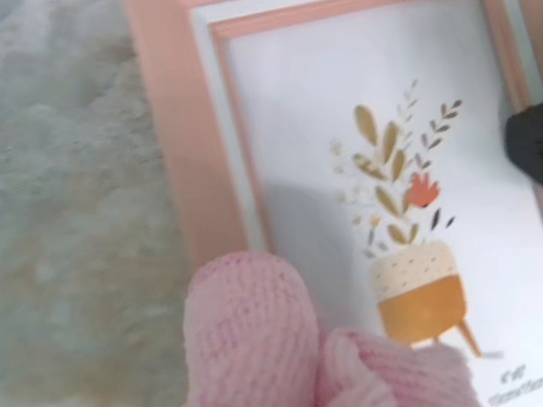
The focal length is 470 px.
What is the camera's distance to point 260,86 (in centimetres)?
15.3

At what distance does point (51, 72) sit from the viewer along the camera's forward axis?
0.154 m

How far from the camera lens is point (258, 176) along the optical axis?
0.151 meters

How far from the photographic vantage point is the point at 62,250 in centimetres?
15.0

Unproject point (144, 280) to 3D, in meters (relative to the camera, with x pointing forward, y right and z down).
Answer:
(0.151, -0.039, 0.022)

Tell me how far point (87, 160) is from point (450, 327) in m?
0.127

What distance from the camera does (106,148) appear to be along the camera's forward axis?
15.3cm

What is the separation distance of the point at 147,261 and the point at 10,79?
6.8 centimetres

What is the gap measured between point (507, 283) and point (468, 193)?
31mm

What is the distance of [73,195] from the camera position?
0.152 m

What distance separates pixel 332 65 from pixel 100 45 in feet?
0.247

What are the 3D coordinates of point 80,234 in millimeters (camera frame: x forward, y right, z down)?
(151, -58, 9)

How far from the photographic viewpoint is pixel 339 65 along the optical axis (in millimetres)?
155

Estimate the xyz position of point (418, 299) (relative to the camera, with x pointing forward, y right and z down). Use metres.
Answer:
(0.151, 0.048, 0.029)

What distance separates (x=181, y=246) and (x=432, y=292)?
0.271ft

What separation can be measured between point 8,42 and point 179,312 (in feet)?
0.313

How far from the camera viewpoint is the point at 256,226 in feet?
0.483

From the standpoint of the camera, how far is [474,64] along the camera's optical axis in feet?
0.521
